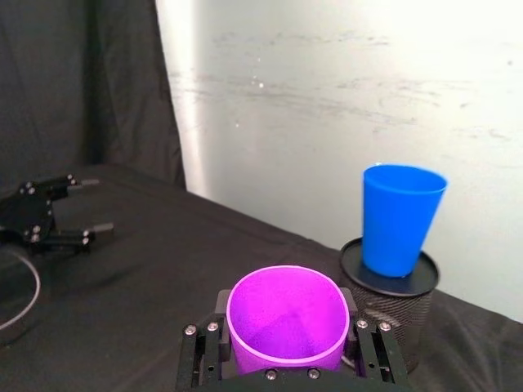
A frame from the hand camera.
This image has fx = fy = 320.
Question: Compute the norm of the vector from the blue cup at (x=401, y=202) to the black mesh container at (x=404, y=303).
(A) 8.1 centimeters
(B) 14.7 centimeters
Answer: (A)

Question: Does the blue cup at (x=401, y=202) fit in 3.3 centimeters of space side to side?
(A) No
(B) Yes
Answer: (A)

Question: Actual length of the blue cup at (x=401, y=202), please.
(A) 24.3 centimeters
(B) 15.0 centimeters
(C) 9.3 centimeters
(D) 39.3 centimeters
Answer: (C)

